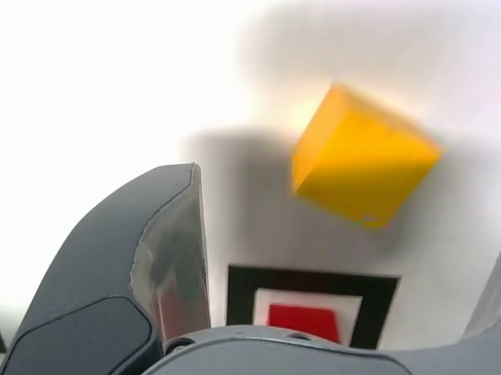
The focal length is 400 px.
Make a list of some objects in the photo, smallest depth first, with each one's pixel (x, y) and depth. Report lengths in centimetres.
yellow cube: [358, 159], 15.2 cm
black square frame: [376, 294], 23.3 cm
red block: [322, 322], 24.6 cm

